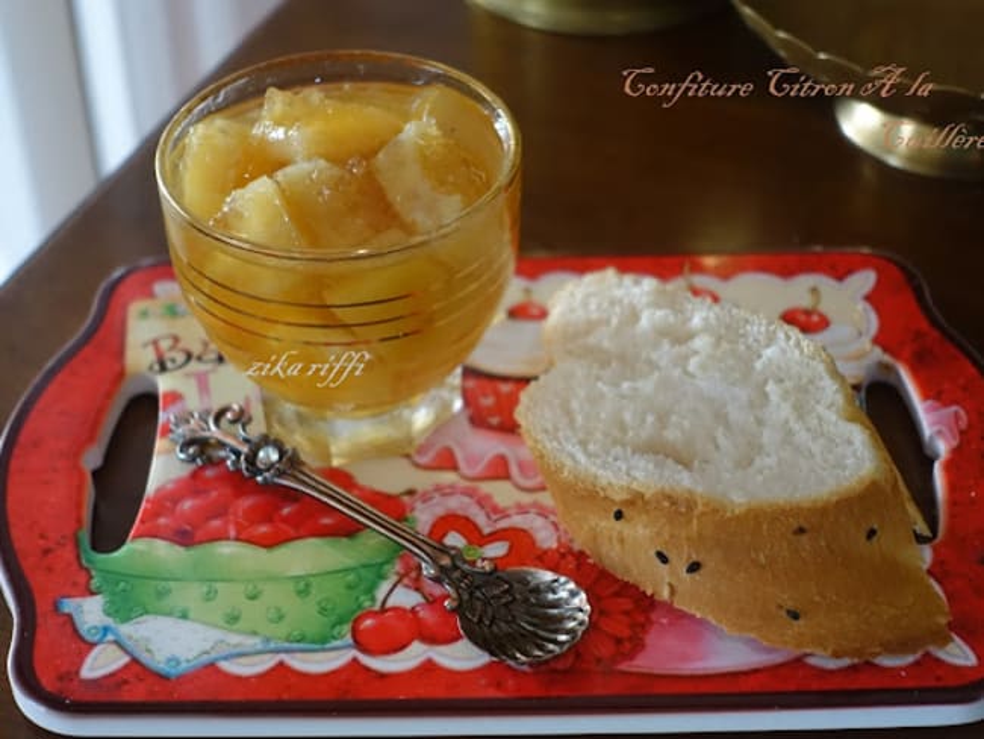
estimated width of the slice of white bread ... 6.0 cm
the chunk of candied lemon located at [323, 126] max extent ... 2.8 cm
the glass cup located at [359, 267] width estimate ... 8.1 cm
